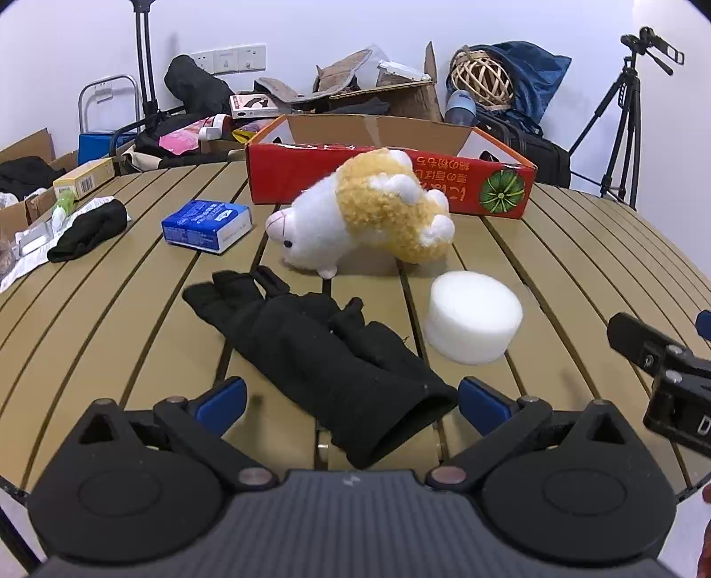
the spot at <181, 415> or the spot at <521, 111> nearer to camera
The spot at <181, 415>
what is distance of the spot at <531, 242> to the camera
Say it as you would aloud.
Three hundred thirty-two millimetres
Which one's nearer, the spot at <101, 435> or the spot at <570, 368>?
The spot at <101, 435>
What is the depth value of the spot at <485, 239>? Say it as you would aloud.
Three hundred twenty-nine millimetres
